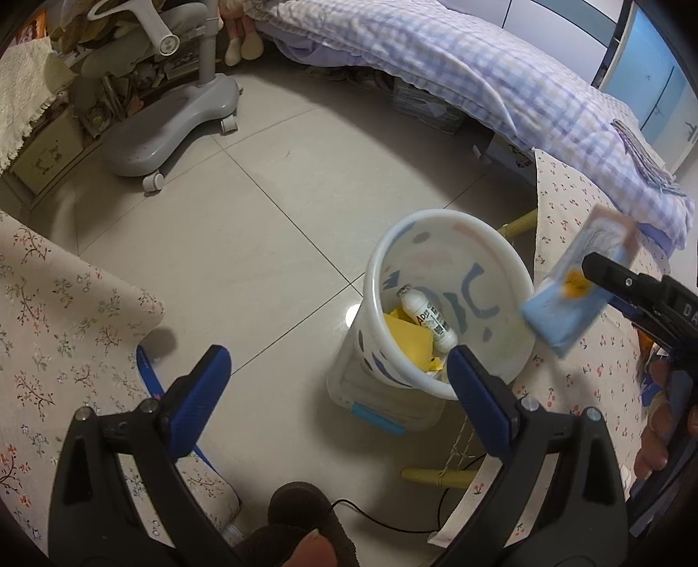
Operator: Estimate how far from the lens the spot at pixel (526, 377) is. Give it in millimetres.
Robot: ~194 mm.
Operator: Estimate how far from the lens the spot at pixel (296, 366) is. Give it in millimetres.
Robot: ~479 mm.
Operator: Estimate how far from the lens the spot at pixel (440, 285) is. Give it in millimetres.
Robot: ~369 mm.
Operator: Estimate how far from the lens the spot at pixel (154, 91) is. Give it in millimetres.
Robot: ~824 mm.
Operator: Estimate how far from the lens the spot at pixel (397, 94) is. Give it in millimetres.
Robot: ~794 mm.
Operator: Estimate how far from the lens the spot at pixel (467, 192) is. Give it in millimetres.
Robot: ~706 mm.
